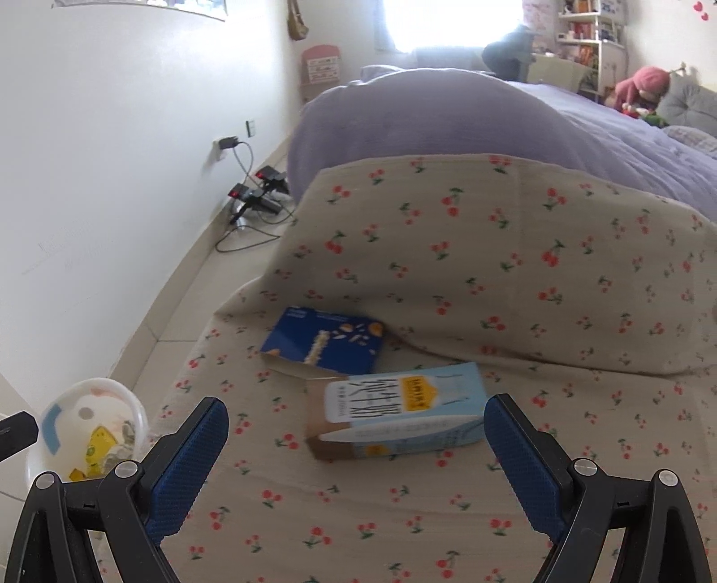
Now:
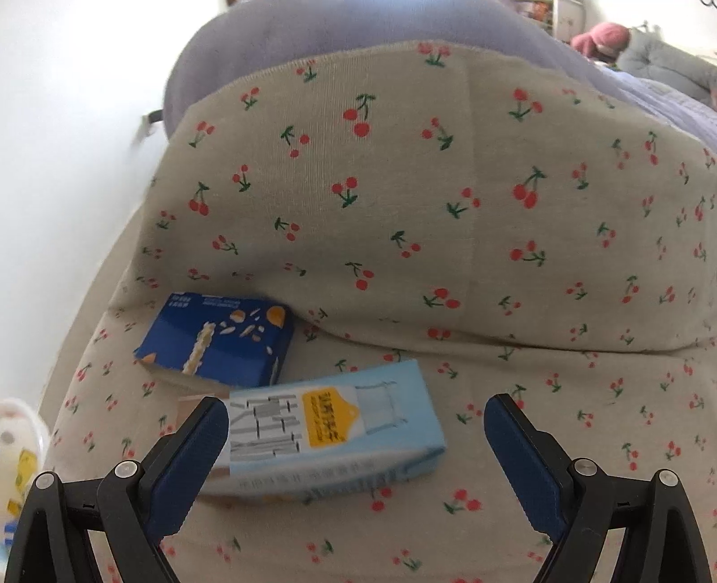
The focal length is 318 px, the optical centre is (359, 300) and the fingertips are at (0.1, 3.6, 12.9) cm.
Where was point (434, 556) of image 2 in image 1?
[479, 500]
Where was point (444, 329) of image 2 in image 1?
[493, 347]
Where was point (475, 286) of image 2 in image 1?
[516, 316]
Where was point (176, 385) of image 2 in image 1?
[288, 374]
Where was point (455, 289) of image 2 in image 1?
[503, 317]
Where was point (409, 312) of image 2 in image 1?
[470, 332]
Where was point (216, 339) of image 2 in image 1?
[330, 342]
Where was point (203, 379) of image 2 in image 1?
[322, 369]
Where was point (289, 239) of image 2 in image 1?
[398, 277]
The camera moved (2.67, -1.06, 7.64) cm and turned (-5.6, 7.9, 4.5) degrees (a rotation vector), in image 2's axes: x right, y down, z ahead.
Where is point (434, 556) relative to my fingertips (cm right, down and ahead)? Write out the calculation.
In image 1: (479, 500)
Lens distortion: too large to triangulate
Depth by eye ~ 10.7 cm
Right of the camera ~ 3.4 cm
Down from the camera ~ 11.6 cm
Offset = (right, down, depth) - fingertips = (3.4, 11.6, 10.7) - (0.1, 3.6, 12.9) = (3.3, 8.0, -2.2) cm
Between the fingers? no
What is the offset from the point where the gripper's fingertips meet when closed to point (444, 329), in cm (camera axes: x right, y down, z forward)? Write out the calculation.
In image 1: (493, 347)
Lens distortion: too large to triangulate
Depth by eye ~ 16.0 cm
Right of the camera = (x - centre x) * depth / focal length = (444 - 359) * 16.0 / 318 = 4.3 cm
Down from the camera = (y - centre y) * depth / focal length = (329 - 300) * 16.0 / 318 = 1.5 cm
Offset = (right, down, depth) - fingertips = (4.3, 1.5, 16.0) - (0.1, 3.6, 12.9) = (4.2, -2.1, 3.1) cm
Between the fingers? no
